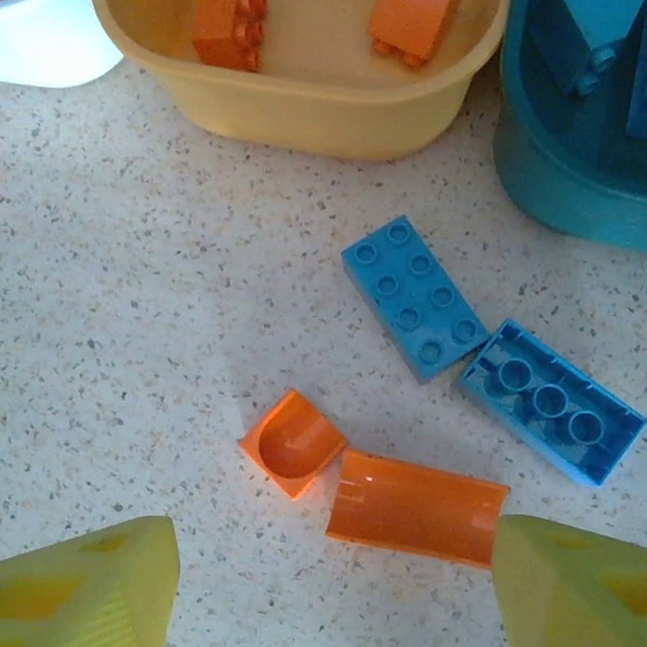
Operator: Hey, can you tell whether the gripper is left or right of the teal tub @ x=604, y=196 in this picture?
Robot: Left
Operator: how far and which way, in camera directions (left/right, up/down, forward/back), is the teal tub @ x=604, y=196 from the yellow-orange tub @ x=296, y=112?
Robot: 104 mm to the right, 41 mm down, 31 mm back
